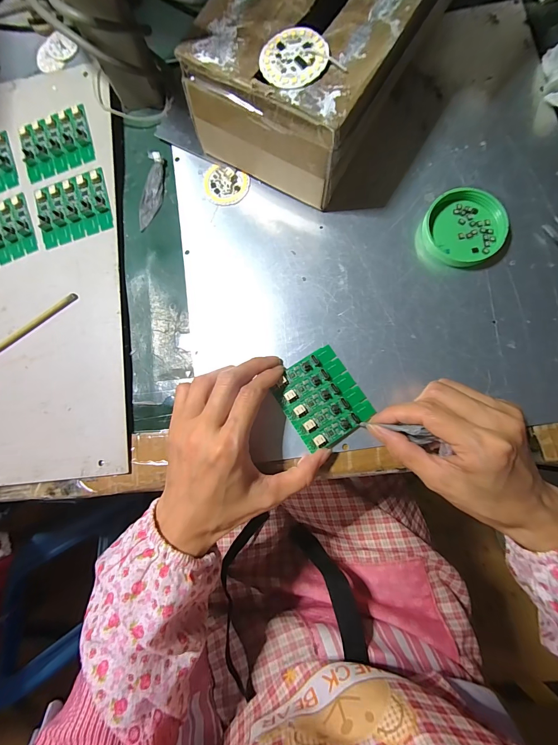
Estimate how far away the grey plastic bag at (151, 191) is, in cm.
30.3
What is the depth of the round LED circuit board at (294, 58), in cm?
21.1
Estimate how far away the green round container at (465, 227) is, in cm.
26.8
